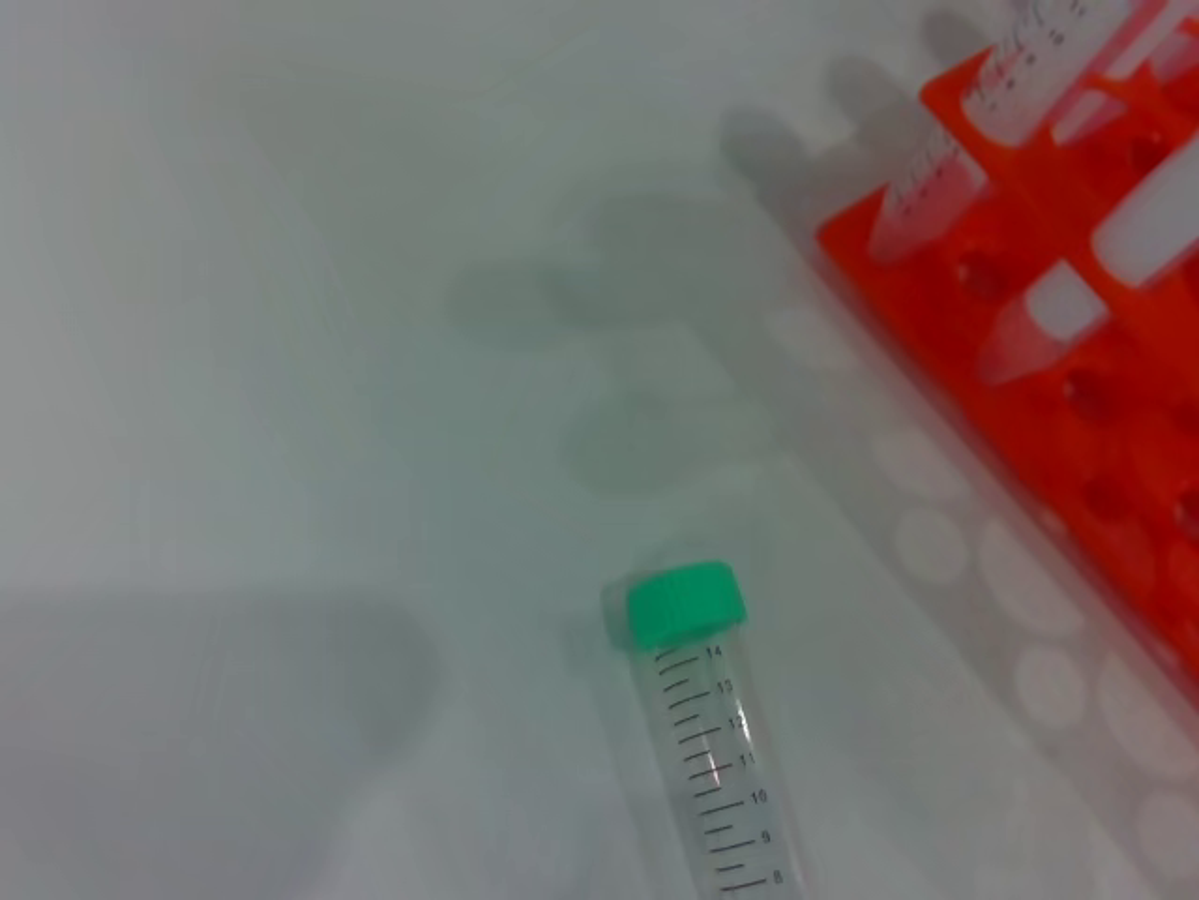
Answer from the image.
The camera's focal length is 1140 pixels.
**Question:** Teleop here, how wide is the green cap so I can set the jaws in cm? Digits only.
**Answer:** 1.3

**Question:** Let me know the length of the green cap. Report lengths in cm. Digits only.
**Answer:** 2.0

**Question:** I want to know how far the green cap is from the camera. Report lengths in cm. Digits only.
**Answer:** 19.6

